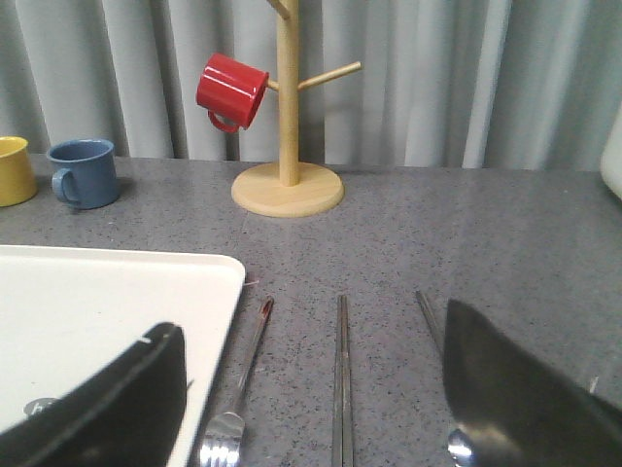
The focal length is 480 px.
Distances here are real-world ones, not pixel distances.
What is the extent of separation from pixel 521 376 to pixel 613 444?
0.067 feet

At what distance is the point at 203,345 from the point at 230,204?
243mm

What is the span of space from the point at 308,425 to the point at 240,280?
16.3 centimetres

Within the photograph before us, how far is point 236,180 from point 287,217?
0.105 meters

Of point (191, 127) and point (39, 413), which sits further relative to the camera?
point (191, 127)

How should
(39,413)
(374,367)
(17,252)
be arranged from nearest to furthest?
1. (39,413)
2. (374,367)
3. (17,252)

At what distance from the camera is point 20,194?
0.597 m

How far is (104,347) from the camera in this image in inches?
15.25

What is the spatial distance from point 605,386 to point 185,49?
60.5 cm

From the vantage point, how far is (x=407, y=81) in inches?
25.79

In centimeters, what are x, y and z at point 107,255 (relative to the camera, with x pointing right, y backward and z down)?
(-20.2, -48.5, 3.3)

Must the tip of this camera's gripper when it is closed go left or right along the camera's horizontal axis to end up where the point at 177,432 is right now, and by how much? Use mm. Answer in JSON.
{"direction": "left", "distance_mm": 33}

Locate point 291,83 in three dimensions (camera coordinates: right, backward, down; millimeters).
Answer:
(-20, -560, -162)

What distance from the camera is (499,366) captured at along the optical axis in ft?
0.290

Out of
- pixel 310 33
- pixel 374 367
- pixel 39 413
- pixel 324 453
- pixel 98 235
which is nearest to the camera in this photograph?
pixel 39 413

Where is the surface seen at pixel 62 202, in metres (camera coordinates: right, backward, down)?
(-0.305, -0.600, -0.024)

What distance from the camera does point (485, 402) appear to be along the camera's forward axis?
94mm

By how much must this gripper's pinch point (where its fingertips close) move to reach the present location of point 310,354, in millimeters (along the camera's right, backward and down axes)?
(-1, -268, 74)

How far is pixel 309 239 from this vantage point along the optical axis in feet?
1.746

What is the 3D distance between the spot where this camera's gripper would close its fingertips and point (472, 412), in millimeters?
36

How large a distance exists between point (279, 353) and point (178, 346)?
0.937ft

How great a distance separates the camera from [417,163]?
2.322 ft

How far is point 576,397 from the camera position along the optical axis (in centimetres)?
7.7

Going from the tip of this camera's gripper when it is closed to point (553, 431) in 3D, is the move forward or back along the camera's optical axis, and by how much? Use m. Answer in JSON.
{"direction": "back", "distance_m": 0.047}

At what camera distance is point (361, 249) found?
515 millimetres

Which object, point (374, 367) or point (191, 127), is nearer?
point (374, 367)

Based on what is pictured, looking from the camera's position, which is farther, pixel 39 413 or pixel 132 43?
pixel 132 43
